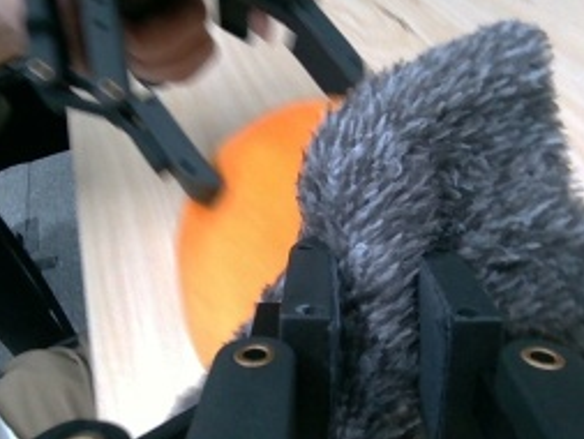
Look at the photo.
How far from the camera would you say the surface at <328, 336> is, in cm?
Around 7.0 centimeters.
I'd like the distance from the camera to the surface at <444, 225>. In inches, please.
Around 3.5 inches.
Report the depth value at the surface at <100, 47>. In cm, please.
Around 16.9 centimeters.
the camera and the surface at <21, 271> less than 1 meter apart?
Yep.
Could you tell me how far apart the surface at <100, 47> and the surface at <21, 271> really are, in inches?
Around 14.7 inches.
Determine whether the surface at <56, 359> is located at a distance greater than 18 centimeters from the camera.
Yep.
